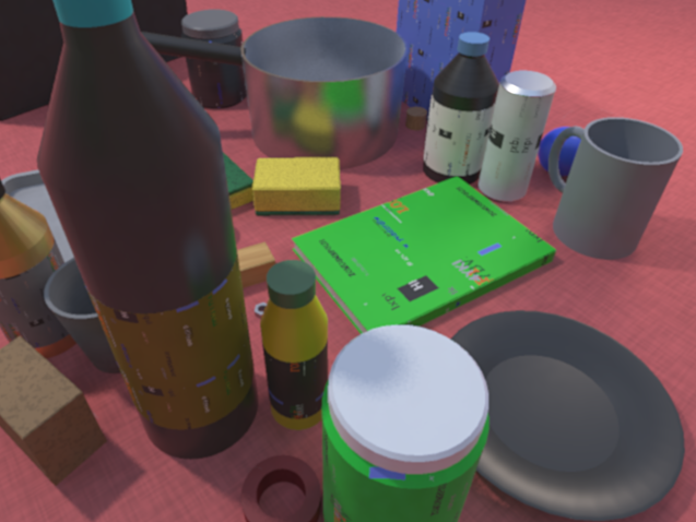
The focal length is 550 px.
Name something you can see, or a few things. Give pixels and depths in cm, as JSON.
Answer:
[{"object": "jar", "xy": [210, 75], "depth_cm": 73.4}, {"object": "box", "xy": [457, 2], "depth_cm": 62.8}, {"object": "sponge", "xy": [296, 187], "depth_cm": 57.5}, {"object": "cylinder", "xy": [415, 118], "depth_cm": 72.6}]

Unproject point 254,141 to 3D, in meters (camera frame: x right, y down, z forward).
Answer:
(-0.122, -0.156, 0.709)

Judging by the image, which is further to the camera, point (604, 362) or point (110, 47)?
point (604, 362)

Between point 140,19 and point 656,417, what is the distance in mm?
816

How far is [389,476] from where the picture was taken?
10.15 inches

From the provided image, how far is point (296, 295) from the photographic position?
32.7cm

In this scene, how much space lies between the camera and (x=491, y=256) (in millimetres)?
538

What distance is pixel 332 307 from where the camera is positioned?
50.4cm

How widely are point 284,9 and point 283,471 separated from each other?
3.140ft

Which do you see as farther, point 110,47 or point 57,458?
point 57,458

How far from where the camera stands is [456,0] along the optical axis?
62.8 cm

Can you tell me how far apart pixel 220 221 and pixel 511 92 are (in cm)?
36.8

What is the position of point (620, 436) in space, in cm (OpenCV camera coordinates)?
(19.5, 12.6, 41.5)

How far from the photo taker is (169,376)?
1.075 ft

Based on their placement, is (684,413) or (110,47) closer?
(110,47)

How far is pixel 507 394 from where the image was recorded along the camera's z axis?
0.438 metres

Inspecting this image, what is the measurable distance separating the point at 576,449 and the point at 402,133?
1.481ft

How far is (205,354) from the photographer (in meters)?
0.327
